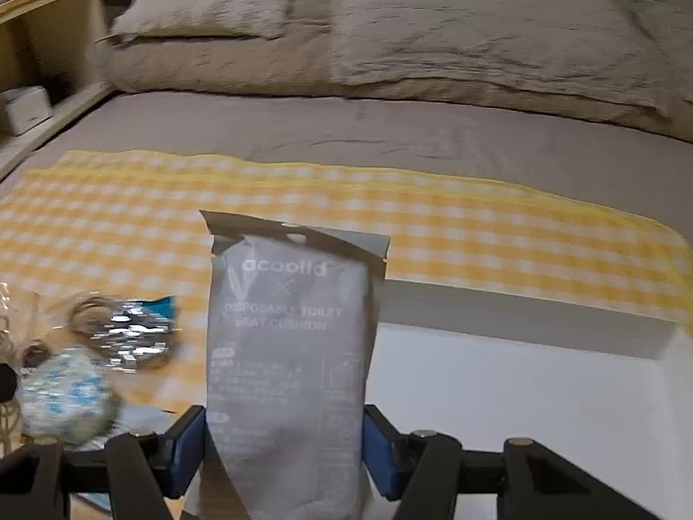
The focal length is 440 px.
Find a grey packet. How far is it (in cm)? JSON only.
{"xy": [294, 293], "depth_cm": 14.2}
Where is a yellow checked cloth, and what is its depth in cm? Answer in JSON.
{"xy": [117, 224], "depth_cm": 53.1}
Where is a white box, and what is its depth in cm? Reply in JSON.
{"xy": [22, 109], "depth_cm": 72.0}
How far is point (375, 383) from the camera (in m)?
0.337
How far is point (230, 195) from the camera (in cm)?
55.6
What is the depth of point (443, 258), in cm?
42.7
